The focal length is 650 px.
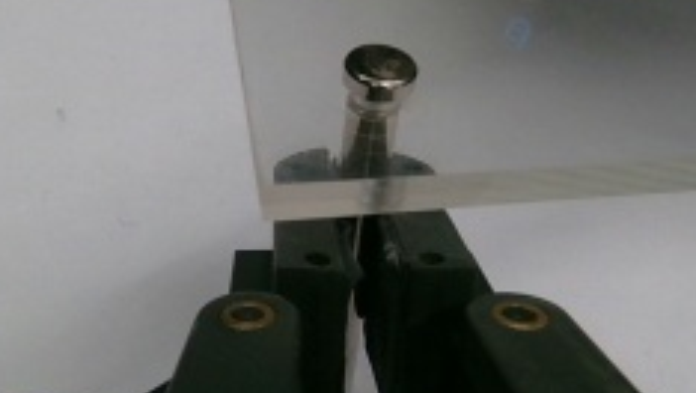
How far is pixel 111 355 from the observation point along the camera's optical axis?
115mm

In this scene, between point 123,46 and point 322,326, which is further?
point 123,46

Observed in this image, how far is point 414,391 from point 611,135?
0.347 ft

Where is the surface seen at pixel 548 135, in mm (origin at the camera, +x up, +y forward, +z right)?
(14, 156, 47)

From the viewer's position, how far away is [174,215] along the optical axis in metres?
0.134

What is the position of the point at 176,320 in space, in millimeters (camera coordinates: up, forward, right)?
(-24, 121, -33)

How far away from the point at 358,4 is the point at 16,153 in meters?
0.095

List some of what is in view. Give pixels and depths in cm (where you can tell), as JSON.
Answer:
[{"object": "corner standoff", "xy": [379, 102], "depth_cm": 8.9}, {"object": "plate", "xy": [599, 40]}]

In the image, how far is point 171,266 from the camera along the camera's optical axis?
127 millimetres

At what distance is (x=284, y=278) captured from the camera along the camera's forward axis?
0.257 ft

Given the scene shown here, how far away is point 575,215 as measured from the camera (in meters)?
0.147

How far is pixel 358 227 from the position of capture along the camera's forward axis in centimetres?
9.6

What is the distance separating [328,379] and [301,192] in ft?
0.085

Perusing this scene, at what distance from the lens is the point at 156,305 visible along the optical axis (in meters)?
0.122

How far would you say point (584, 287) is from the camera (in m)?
0.139

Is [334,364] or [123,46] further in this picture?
[123,46]

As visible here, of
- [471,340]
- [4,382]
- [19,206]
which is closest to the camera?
[471,340]
